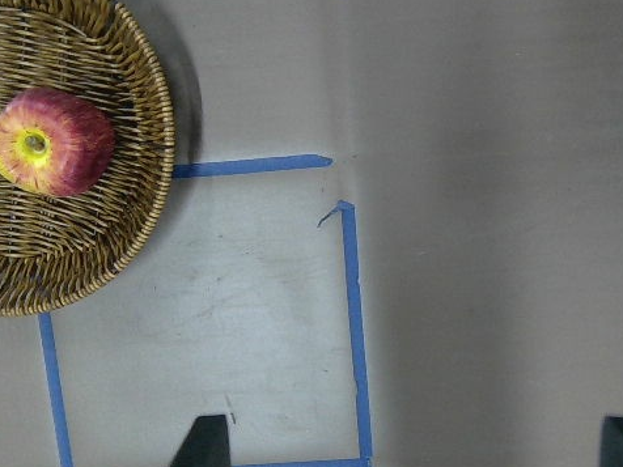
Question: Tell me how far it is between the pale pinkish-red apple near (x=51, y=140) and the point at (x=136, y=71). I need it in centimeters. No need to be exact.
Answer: About 8 cm.

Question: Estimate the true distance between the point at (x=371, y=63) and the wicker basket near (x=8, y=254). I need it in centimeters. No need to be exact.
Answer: About 30 cm.

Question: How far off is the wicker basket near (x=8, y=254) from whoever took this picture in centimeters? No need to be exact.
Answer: About 47 cm.

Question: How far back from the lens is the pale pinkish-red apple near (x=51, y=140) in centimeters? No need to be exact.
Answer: About 39 cm.

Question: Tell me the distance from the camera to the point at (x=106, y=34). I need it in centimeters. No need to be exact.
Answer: About 43 cm.

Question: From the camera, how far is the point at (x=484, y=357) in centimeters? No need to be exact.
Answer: About 45 cm.

